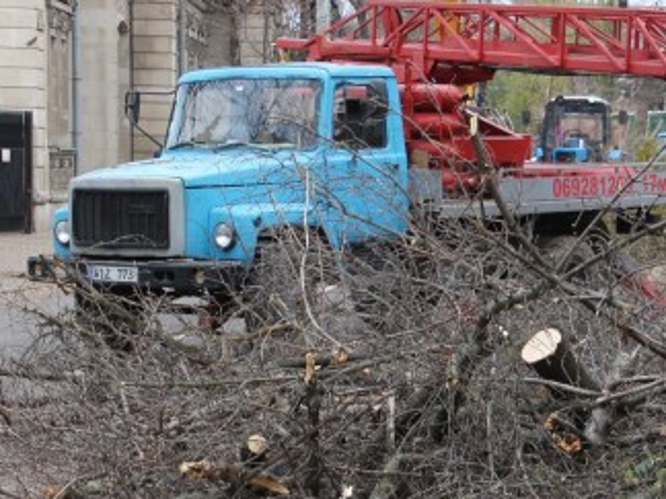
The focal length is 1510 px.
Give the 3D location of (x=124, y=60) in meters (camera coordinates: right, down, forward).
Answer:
(-5.22, -4.74, 38.31)

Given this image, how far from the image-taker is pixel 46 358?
8.05 metres

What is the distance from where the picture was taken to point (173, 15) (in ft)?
127

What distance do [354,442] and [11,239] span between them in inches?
991

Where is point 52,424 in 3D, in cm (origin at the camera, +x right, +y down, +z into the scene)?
(-127, 79, 695)

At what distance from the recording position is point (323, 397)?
5.90 meters

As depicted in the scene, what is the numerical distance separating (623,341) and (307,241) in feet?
5.39

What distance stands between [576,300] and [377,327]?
121 cm

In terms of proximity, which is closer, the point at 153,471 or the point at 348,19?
the point at 153,471

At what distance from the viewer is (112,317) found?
9.55 meters

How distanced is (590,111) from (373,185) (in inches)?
1302

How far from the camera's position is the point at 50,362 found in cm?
799

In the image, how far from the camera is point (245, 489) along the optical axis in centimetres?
584

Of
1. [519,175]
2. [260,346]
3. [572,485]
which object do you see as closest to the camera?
[572,485]

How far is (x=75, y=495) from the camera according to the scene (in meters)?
6.32

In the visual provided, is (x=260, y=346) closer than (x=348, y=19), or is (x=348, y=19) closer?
(x=260, y=346)

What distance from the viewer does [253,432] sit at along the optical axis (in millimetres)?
5998

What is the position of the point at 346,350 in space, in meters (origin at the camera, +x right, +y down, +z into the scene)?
(0.05, 0.40, 6.04)

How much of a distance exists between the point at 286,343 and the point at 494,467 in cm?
131

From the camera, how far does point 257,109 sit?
12.3m

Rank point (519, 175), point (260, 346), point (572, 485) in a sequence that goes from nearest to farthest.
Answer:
1. point (572, 485)
2. point (260, 346)
3. point (519, 175)

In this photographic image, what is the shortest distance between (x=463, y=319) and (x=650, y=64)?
933 centimetres
